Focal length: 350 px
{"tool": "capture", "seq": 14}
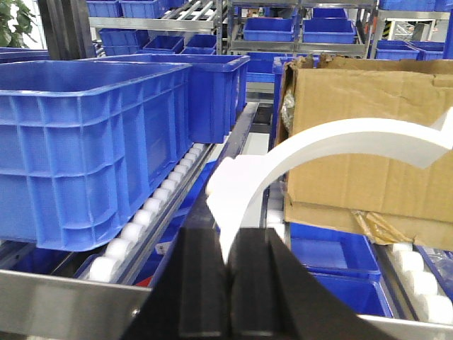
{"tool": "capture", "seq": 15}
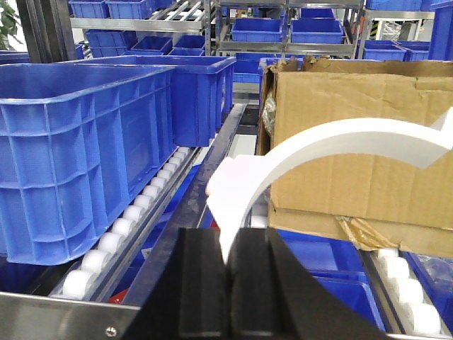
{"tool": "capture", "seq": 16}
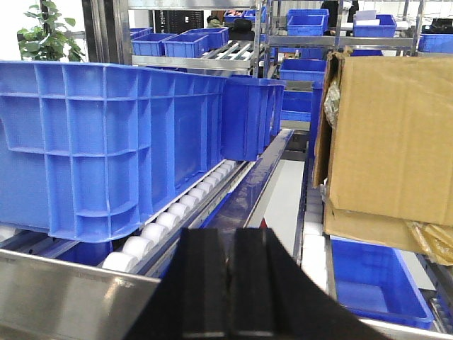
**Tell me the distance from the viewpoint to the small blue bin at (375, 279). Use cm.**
127.6 cm

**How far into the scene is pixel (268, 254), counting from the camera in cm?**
9.6 cm

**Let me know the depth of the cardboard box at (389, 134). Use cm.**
38.7 cm

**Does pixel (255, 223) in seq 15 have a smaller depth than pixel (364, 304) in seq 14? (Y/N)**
Y

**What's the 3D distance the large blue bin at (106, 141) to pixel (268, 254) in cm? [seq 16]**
28.9 cm

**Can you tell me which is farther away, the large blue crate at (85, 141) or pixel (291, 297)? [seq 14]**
the large blue crate at (85, 141)

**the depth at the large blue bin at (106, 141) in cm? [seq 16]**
35.1 cm

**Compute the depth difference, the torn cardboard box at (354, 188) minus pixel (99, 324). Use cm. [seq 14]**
11.4 cm

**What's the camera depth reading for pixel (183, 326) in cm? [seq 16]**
7.0 cm

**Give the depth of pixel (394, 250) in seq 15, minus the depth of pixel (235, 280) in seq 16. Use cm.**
36.9 cm

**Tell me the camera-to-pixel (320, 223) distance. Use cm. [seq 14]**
48.9 cm

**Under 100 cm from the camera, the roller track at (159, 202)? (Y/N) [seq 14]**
Y

